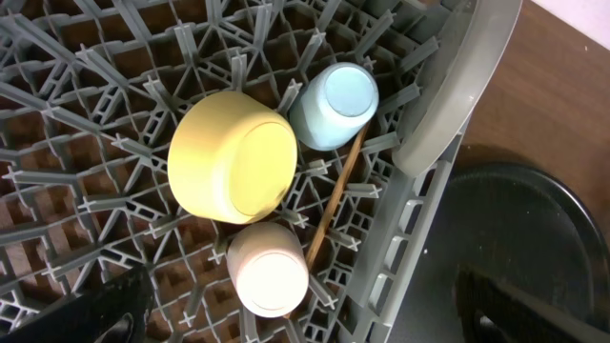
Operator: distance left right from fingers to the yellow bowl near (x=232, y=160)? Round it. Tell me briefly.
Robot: I'd say 5 cm left.
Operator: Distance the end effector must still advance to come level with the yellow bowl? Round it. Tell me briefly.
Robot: Looks like 14 cm.
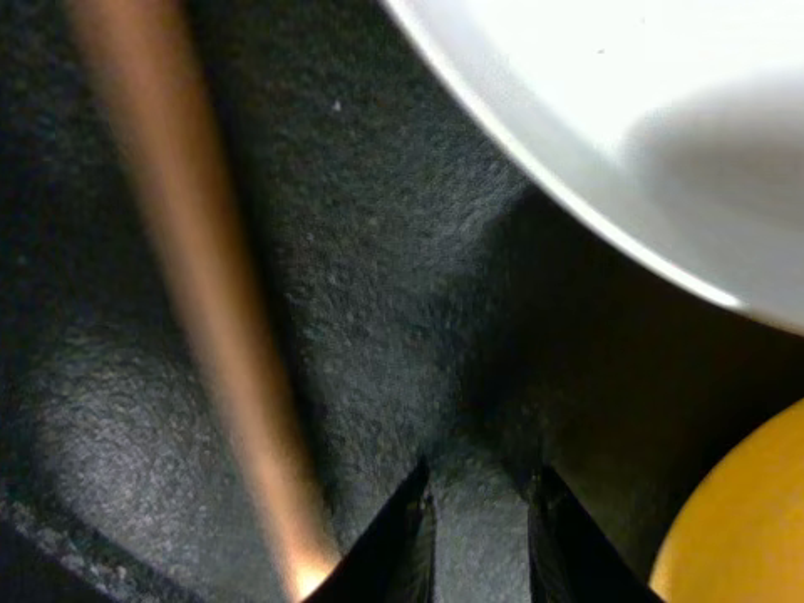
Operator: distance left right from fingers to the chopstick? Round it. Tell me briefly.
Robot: I'd say 4 cm left.
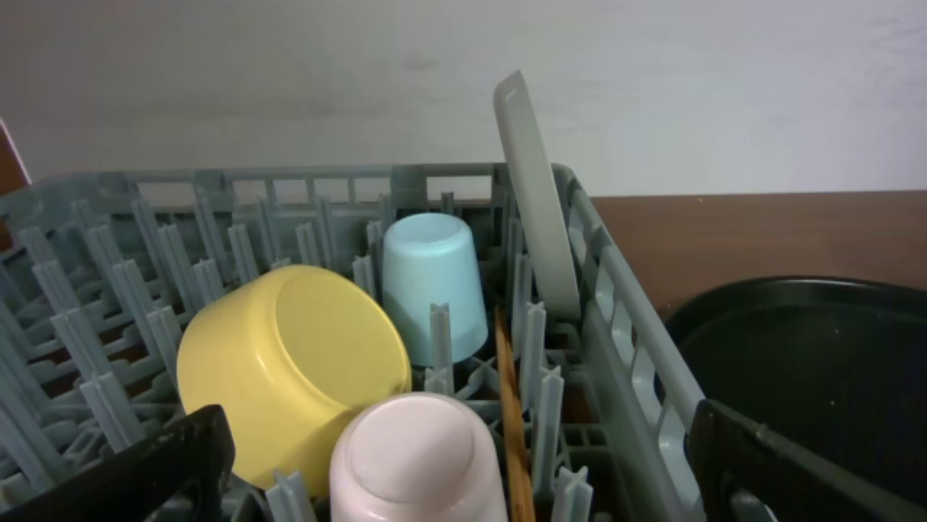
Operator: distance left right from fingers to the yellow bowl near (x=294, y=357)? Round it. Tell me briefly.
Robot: I'd say 7 cm left.
